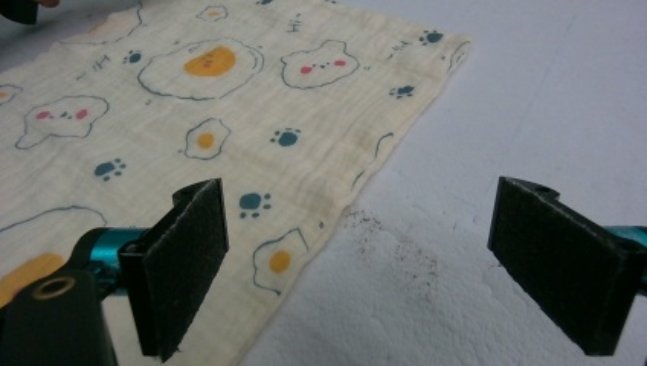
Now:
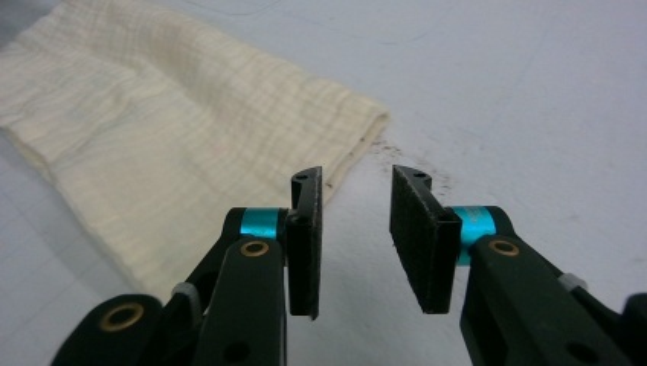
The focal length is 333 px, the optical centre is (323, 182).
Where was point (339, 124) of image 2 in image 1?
[311, 187]
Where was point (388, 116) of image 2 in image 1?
[368, 177]
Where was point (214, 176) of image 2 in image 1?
hidden
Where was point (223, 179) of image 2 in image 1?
hidden
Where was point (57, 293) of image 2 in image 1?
out of view
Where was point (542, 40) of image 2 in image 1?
[542, 80]
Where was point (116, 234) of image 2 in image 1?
hidden
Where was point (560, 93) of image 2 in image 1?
[565, 148]
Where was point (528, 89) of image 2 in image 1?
[528, 142]
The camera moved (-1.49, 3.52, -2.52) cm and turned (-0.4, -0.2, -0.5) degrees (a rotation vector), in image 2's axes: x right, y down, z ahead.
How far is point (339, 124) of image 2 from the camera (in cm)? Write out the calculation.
Same point in image 1: (311, 187)
Lens distortion: small
Without the rotation = (311, 187) rotated by (0.4, 0.2, 0.5) degrees = (312, 185)
Disparity in y = 185 − 124 = 61 px
Pixels from centre = 185 − 182 = 3 px
Depth = (focal length × move down − pixels from centre × move ahead) / disparity = (333 × 3.52 − 3 × (-2.52)) / 61 = (1172.16 − (-7.56)) / 61 = 1179.72 / 61 = 19.3 cm
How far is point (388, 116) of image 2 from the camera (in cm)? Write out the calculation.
Same point in image 1: (368, 177)
Lens distortion: small
Without the rotation = (368, 177) rotated by (0.4, 0.2, 0.5) degrees = (369, 175)
Disparity in y = 175 − 116 = 59 px
Pixels from centre = 175 − 182 = -7 px
Depth = (focal length × move down − pixels from centre × move ahead) / disparity = (333 × 3.52 − (-7) × (-2.52)) / 59 = (1172.16 − 17.64) / 59 = 1154.52 / 59 = 19.6 cm
